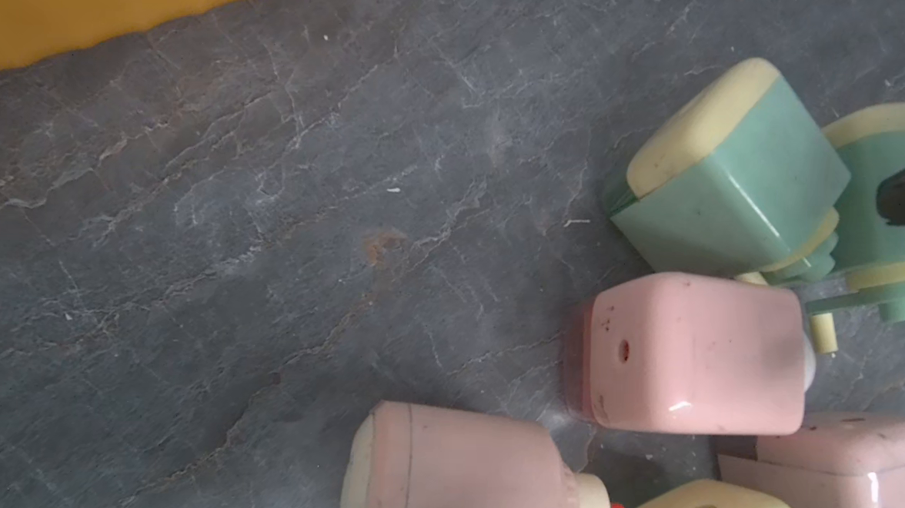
The longest visible dimension of the separate pink sharpener at <689, 356> is 10 cm.
In this image, the depth of the separate pink sharpener at <689, 356> is roughly 18 cm.
